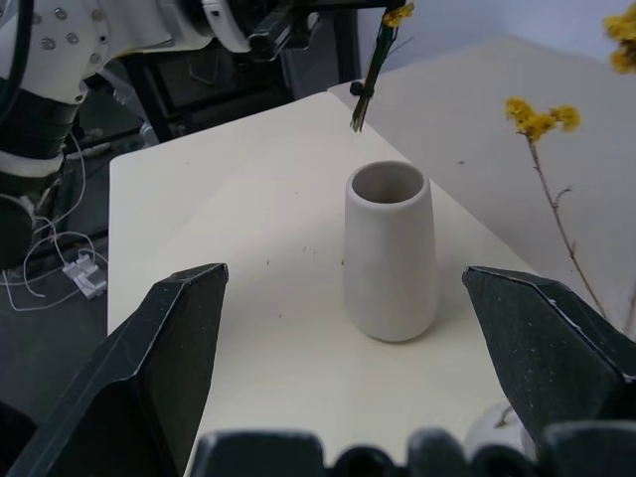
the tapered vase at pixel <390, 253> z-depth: 276 mm
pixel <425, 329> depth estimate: 341 mm
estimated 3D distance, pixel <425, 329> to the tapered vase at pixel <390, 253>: 105 mm
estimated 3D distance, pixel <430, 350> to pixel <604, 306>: 154 mm
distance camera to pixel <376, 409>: 297 mm
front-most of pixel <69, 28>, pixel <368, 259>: pixel <69, 28>
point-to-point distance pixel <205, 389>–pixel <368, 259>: 215 mm
